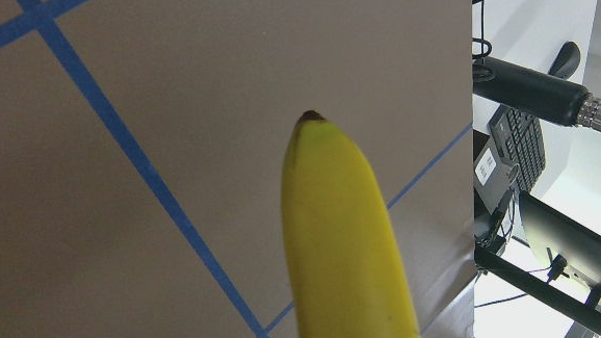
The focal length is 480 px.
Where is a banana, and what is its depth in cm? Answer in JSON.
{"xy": [359, 334], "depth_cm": 13.7}
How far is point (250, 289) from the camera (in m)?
0.47
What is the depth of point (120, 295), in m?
0.36
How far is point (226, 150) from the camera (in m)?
0.38
